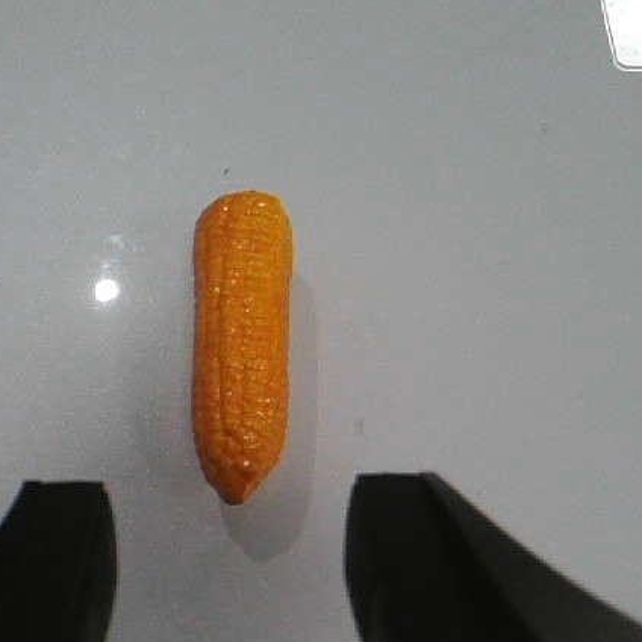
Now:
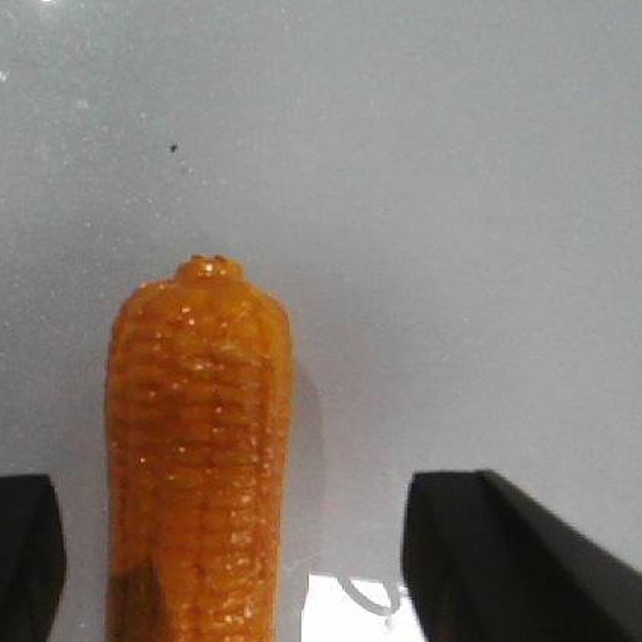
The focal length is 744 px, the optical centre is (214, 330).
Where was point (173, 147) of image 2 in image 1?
[226, 170]
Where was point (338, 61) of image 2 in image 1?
[314, 131]
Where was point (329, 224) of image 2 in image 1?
[313, 202]
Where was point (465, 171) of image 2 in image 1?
[387, 175]
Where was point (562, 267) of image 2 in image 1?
[447, 216]
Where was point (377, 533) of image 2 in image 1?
[352, 353]
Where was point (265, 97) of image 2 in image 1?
[275, 148]
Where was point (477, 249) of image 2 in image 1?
[398, 210]
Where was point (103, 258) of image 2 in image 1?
[188, 222]
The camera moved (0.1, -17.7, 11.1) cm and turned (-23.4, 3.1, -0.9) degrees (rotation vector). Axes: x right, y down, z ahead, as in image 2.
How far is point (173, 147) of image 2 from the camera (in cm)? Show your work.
Match in image 1: (226, 170)
Lens distortion: small
With the camera's turn undone = (226, 170) rotated by (23.4, -3.1, 0.9) degrees = (189, -202)
Shift in y = -202 - 147 = -349 px
Pixels from centre = -202 - 330 = -532 px
Depth = (focal length * move down - pixels from centre * move ahead) / shift = (744 * (-17.7) - (-532) * 11.1) / (-349) = (-13168.8 - (-5905.2)) / (-349) = -7263.6 / (-349) = 20.8 cm
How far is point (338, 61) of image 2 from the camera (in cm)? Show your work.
Match in image 1: (314, 131)
Lens distortion: small
With the camera's turn undone = (314, 131) rotated by (23.4, -3.1, 0.9) degrees = (297, -254)
Shift in y = -254 - 61 = -315 px
Pixels from centre = -254 - 330 = -584 px
Depth = (focal length * move down - pixels from centre * move ahead) / shift = (744 * (-17.7) - (-584) * 11.1) / (-315) = (-13168.8 - (-6482.4)) / (-315) = -6686.4 / (-315) = 21.2 cm
